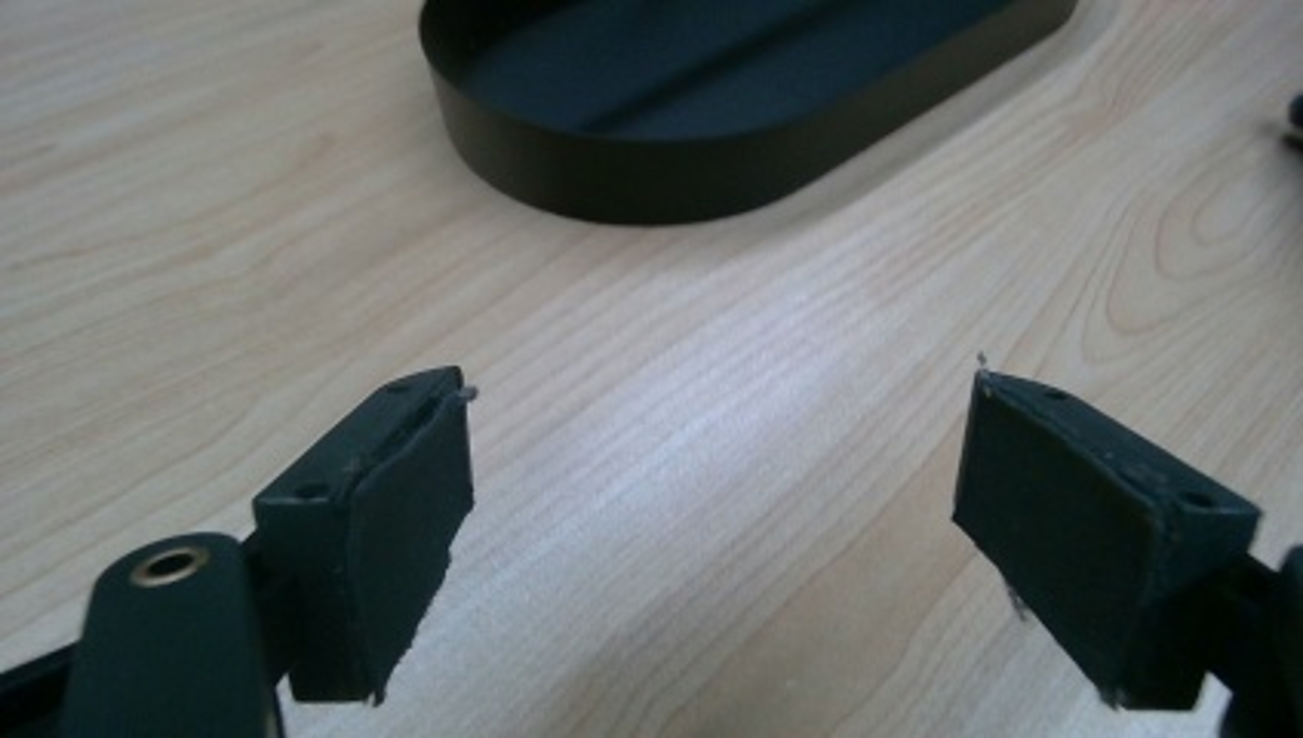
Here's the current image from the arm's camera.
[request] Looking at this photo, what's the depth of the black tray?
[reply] Around 232 mm
